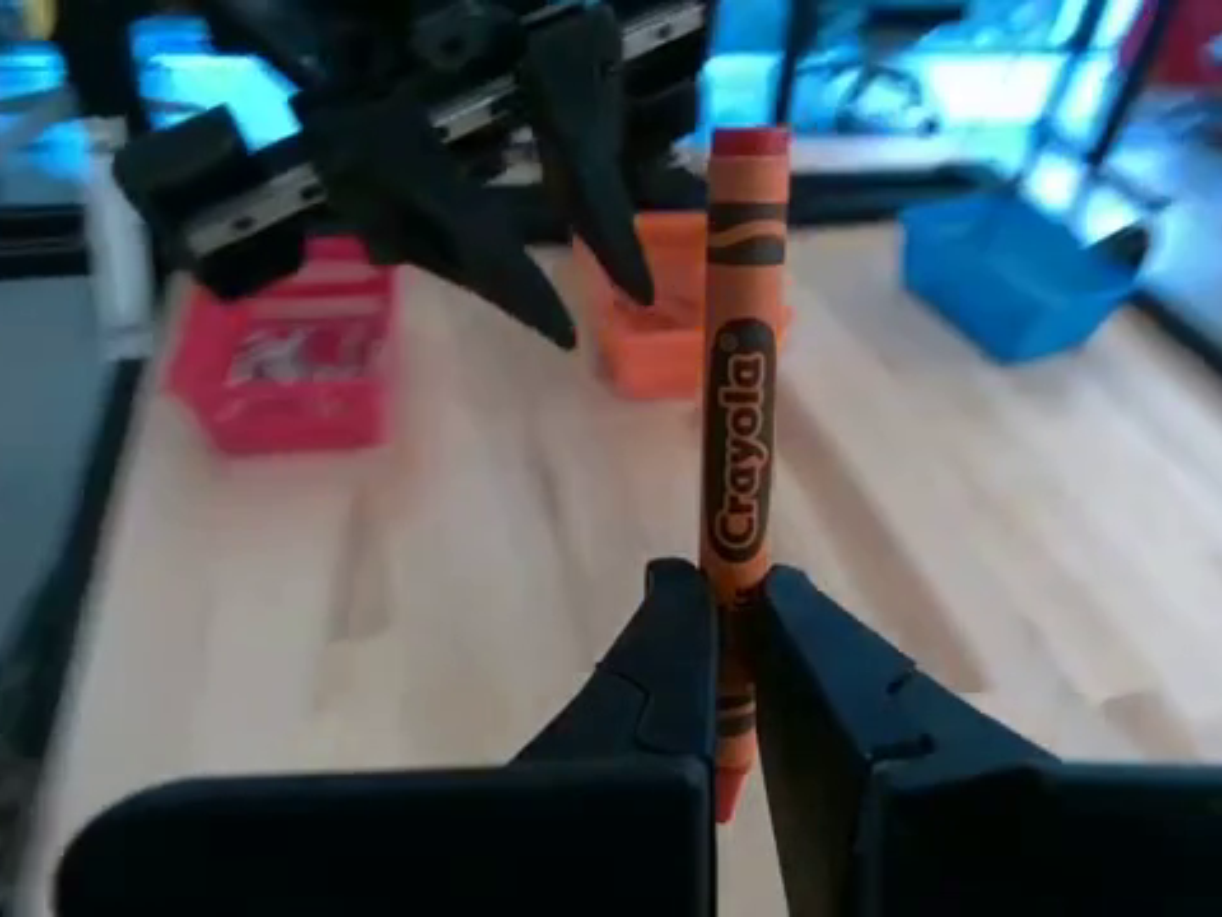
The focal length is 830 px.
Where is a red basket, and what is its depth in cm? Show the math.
Pixel: (283, 355)
Opposite edges: (176, 346), (390, 346)
Apparent size = 390 - 176 = 214 px
Actual size ~ 12.5 cm
Depth = focal length * actual size / apparent size = 830 * 12.5 / 214 = 48.5 cm
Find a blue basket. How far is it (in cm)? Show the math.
Pixel: (978, 266)
Opposite edges: (927, 204), (1088, 337)
Apparent size = sqrt((1088 - 927)**2 + (337 - 204)**2) = 209 px
Actual size ~ 16.0 cm
Depth = focal length * actual size / apparent size = 830 * 16.0 / 209 = 63.5 cm
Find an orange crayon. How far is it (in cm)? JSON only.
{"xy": [747, 174], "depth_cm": 8.3}
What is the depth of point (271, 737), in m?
0.342
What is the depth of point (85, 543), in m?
0.408
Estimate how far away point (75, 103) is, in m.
0.500
